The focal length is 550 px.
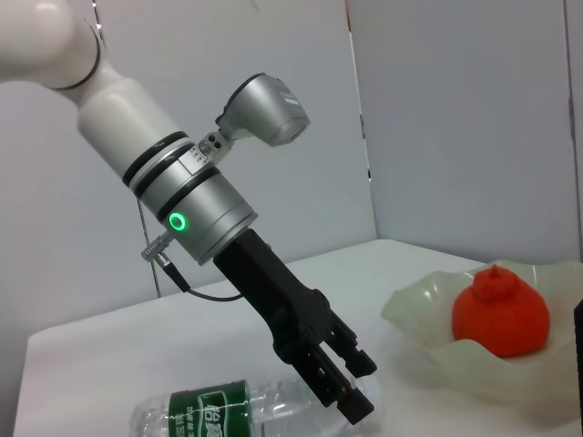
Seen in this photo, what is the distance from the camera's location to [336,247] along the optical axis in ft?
3.214

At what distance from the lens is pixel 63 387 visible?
0.575m

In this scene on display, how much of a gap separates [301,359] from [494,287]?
0.652ft

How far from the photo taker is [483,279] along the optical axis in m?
0.491

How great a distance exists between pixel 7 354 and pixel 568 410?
712mm

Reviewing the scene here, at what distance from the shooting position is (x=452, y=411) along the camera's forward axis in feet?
1.386

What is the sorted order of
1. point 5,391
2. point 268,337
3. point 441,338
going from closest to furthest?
1. point 441,338
2. point 268,337
3. point 5,391

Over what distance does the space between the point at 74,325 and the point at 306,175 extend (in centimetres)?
43.0

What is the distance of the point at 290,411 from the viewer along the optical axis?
0.406 m

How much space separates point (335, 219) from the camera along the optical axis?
38.28 inches

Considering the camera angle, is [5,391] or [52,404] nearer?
[52,404]

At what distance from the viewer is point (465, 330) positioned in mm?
494

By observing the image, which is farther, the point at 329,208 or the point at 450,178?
the point at 329,208

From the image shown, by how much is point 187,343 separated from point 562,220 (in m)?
0.460

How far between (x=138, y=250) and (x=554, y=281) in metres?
0.577

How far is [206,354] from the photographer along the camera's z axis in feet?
1.968

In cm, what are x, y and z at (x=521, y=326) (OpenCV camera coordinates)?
(18.9, 9.0, 46.9)

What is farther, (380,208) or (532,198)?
(380,208)

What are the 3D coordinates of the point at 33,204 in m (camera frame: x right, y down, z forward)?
(-0.370, -0.022, 0.780)

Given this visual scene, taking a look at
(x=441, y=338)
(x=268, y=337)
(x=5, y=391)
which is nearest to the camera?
(x=441, y=338)

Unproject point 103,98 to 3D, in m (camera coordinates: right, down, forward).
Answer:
(-0.135, -0.084, 0.387)

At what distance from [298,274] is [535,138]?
38.5cm

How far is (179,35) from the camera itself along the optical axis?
83.2 centimetres
